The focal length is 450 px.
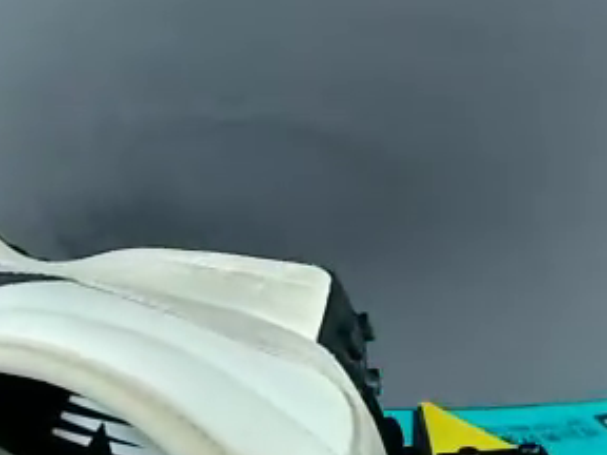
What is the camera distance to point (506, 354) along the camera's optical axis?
423mm

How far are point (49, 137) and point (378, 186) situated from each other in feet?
1.27

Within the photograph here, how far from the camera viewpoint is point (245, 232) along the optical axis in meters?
0.44

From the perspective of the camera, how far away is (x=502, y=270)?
424mm

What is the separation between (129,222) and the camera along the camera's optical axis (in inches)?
17.85

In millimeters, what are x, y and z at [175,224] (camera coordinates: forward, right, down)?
(449, -133, -4)

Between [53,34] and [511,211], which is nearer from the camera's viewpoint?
[511,211]

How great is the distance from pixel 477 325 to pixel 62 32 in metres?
0.60

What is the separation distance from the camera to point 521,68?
1.383 feet

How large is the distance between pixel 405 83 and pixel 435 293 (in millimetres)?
218

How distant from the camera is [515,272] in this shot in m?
0.42

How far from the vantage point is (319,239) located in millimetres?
438

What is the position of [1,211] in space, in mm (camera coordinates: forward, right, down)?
(469, -387, -21)

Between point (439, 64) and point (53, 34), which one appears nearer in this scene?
point (439, 64)

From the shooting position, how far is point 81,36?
0.46 metres

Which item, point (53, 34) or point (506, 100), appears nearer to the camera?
point (506, 100)

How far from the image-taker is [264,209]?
0.44 metres

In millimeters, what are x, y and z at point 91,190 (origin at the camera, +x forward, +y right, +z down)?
(457, -238, -41)

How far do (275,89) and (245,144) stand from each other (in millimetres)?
63

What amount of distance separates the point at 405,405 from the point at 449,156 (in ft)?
0.86

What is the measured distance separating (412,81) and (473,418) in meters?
0.36
